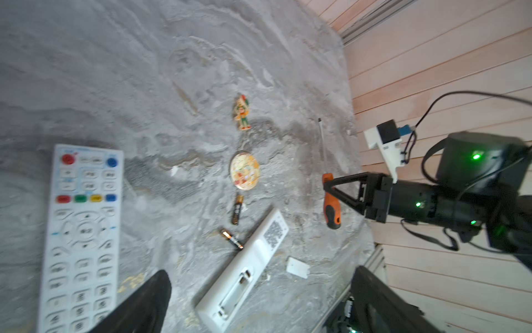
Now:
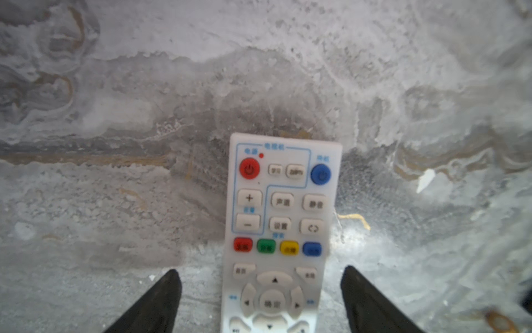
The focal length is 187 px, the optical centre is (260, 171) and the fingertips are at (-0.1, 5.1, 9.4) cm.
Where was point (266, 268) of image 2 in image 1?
[80, 210]
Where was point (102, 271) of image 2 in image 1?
out of view
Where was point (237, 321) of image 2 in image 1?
[58, 248]
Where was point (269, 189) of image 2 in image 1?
[81, 169]
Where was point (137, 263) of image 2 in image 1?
out of view
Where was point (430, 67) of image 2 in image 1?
[165, 127]
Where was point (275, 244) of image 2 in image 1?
[86, 196]
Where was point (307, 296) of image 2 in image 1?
[110, 224]
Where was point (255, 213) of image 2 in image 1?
[72, 180]
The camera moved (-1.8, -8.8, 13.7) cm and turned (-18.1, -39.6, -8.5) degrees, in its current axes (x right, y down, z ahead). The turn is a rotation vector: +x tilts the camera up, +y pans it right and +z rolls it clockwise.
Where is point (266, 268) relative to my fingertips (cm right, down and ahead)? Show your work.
Match in image 1: (80, 210)
Lens distortion: small
Corrected for the turn = (80, 210) rotated by (18.1, 39.6, 8.5) degrees = (247, 134)
Parallax in y = 134 − 268 = -134 px
Pixels from centre = 134 − 171 = -37 px
Depth = (focal length × move down − pixels from centre × move ahead) ÷ parallax = (187 × (-8.8) − (-37) × 13.7) ÷ (-134) = (-1645.6 − (-506.9)) ÷ (-134) = -1138.7 ÷ (-134) = 8.5 cm
Right of the camera ≈ 0.3 cm
Down from the camera ≈ 4.1 cm
From the fingertips = (right, down, depth) − fingertips = (0.3, 4.1, 8.5) − (-0.1, 5.1, 9.4) = (0.4, -1.0, -0.9) cm
Would closing now pinch that exact spot? maybe
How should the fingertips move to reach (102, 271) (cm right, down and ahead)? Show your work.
Match in image 1: out of view, so can't triangulate
Depth by eye ≈ 10.6 cm
Right of the camera ≈ -9.0 cm
Down from the camera ≈ 5.3 cm
From the fingertips = (right, down, depth) − fingertips = (-9.0, 5.3, 10.6) − (-0.1, 5.1, 9.4) = (-8.9, 0.2, 1.2) cm
Would closing now pinch that exact spot? no
